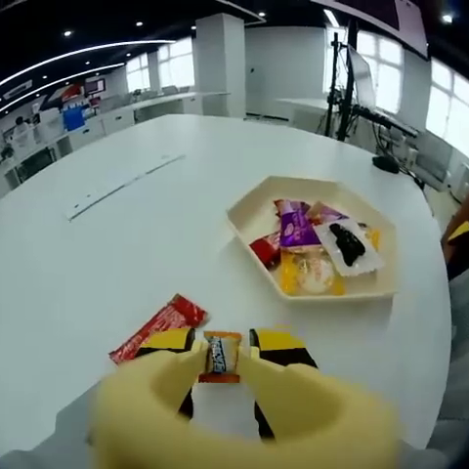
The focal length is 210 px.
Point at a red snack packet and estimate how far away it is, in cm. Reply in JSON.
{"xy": [265, 246], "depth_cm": 20.0}
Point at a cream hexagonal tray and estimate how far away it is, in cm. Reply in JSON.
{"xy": [252, 217], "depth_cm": 24.8}
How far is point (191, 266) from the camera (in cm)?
20.9
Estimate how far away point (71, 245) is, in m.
0.24
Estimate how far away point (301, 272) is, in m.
0.16
